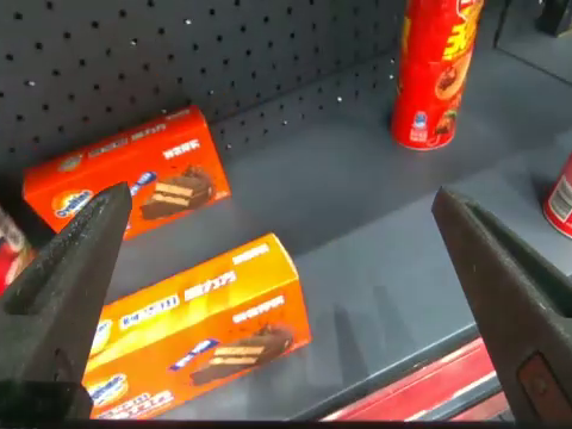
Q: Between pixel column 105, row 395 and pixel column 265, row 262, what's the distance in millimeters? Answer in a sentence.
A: Going straight from pixel column 105, row 395 to pixel column 265, row 262 covers 133 mm.
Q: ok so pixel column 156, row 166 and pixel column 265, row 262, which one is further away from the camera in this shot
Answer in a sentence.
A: Comparing how far pixel column 156, row 166 and pixel column 265, row 262 are from the camera, the farther is pixel column 156, row 166.
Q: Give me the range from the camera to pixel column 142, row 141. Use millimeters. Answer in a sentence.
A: Seen from the camera, pixel column 142, row 141 lies at a depth of 359 mm.
